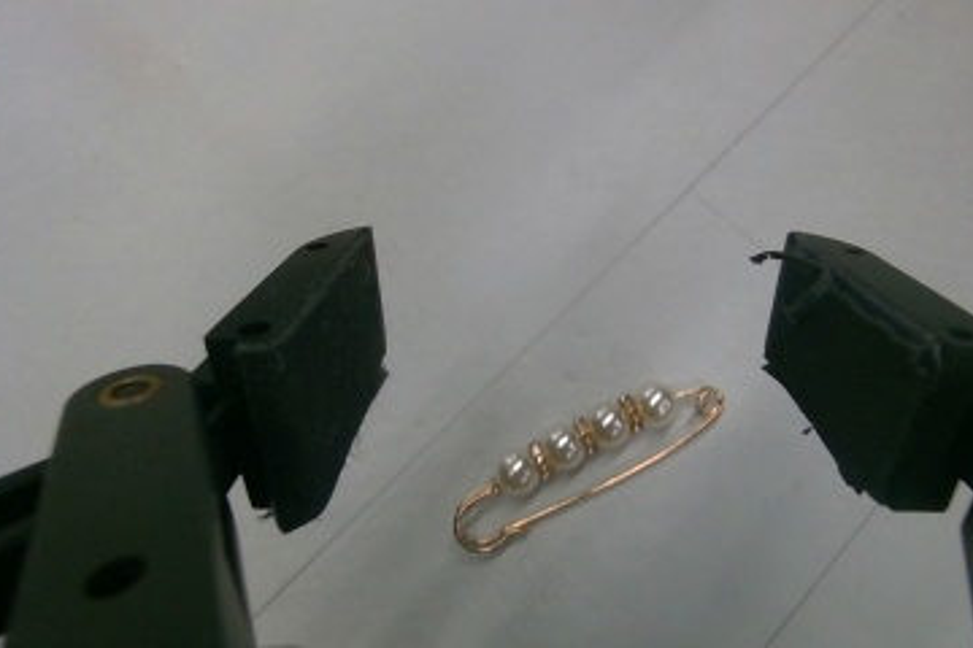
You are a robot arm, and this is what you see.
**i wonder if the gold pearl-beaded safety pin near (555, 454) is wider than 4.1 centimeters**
nope

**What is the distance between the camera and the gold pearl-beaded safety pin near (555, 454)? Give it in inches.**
around 5.8 inches

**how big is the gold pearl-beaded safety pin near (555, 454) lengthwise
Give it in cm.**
around 7.6 centimeters

